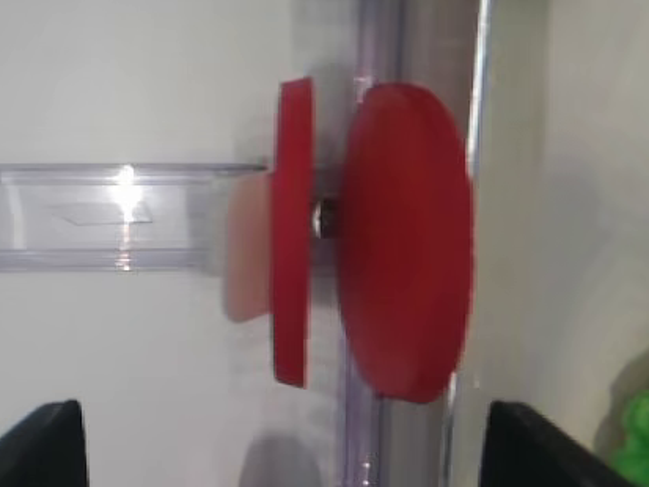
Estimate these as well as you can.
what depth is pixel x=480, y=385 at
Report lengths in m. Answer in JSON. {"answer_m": 0.265}
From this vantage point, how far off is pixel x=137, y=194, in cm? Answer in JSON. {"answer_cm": 24.5}
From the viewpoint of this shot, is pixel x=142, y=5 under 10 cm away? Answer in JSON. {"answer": false}
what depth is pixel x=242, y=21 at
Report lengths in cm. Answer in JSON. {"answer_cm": 23.5}
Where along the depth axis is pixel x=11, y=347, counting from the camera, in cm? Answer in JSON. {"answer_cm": 25.6}
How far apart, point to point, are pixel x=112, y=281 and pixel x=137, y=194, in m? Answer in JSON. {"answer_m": 0.031}
